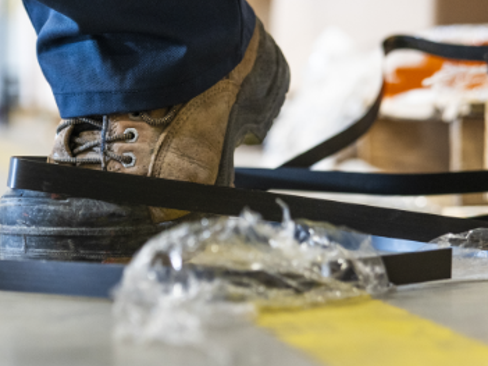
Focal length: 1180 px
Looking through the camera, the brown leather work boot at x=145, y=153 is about ninety-six centimetres away.
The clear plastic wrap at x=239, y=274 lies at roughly eighty-two centimetres from the camera.
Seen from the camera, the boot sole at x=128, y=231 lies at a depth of ninety-four centimetres.
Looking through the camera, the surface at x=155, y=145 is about ninety-seven centimetres away.
